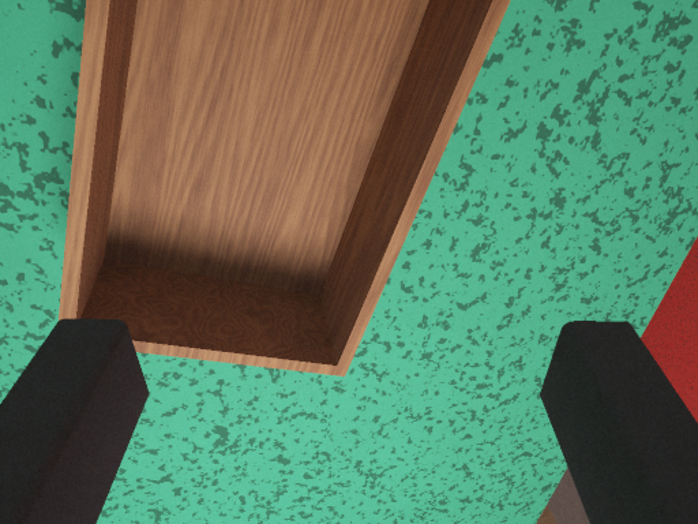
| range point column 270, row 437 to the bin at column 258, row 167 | 204 mm |
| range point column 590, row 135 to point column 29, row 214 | 296 mm |
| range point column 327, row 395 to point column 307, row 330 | 101 mm |
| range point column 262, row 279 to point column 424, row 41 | 149 mm |
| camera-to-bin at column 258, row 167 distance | 252 mm |
